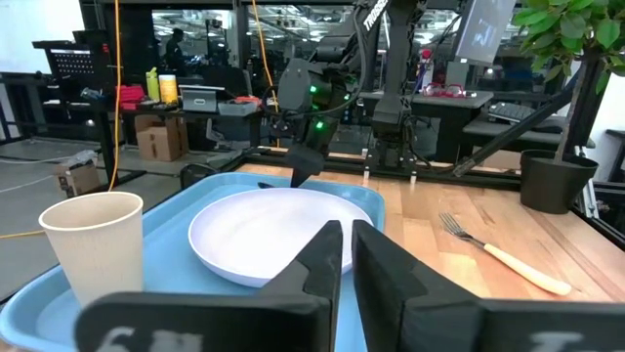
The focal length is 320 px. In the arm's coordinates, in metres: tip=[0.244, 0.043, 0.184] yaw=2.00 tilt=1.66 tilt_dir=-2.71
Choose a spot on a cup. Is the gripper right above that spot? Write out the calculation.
Cup: at (104, 243)
Where the gripper would land: below the picture
Offset right in the picture ≈ -0.196 m
Offset up in the picture ≈ 0.157 m
Picture right, in the arm's axes = (cos(yaw), sin(yaw)) = (cos(2.00), sin(2.00)) = (-0.416, 0.909)
Picture up, in the arm's axes = (-sin(yaw), cos(yaw)) = (-0.909, -0.416)
Move = offset right × picture right + offset up × picture up = -0.196 × (-0.416, 0.909) + 0.157 × (-0.909, -0.416) = (-0.061, -0.243) m
New position = tip + move = (0.244, 0.043) + (-0.061, -0.243) = (0.183, -0.200) m
Distance to move = √((-0.061)² + (-0.243)²) = 0.251 m
Lined up (within 0.02 m)? 0.251 ≥ 0.02, so no
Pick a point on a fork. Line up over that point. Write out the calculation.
Fork: at (552, 285)
Where the gripper would land: below the picture
Offset right in the picture ≈ 0.285 m
Offset up in the picture ≈ 0.234 m
Picture right, in the arm's axes = (cos(yaw), sin(yaw)) = (cos(2.00), sin(2.00)) = (-0.416, 0.909)
Picture up, in the arm's axes = (-sin(yaw), cos(yaw)) = (-0.909, -0.416)
Move = offset right × picture right + offset up × picture up = 0.285 × (-0.416, 0.909) + 0.234 × (-0.909, -0.416) = (-0.331, 0.162) m
New position = tip + move = (0.244, 0.043) + (-0.331, 0.162) = (-0.087, 0.205) m
Distance to move = √((-0.331)² + 0.162²) = 0.369 m
Lined up before moving (within 0.02 m)? 0.369 ≥ 0.02, so no
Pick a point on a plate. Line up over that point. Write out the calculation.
Plate: at (252, 230)
Where the gripper would land: below the picture
Offset right in the picture ≈ -0.099 m
Offset up in the picture ≈ 0.346 m
Picture right, in the arm's axes = (cos(yaw), sin(yaw)) = (cos(2.00), sin(2.00)) = (-0.416, 0.909)
Picture up, in the arm's axes = (-sin(yaw), cos(yaw)) = (-0.909, -0.416)
Move = offset right × picture right + offset up × picture up = -0.099 × (-0.416, 0.909) + 0.346 × (-0.909, -0.416) = (-0.273, -0.234) m
New position = tip + move = (0.244, 0.043) + (-0.273, -0.234) = (-0.029, -0.191) m
Distance to move = √((-0.273)² + (-0.234)²) = 0.360 m
Lined up before moving (within 0.02 m)? 0.360 ≥ 0.02, so no
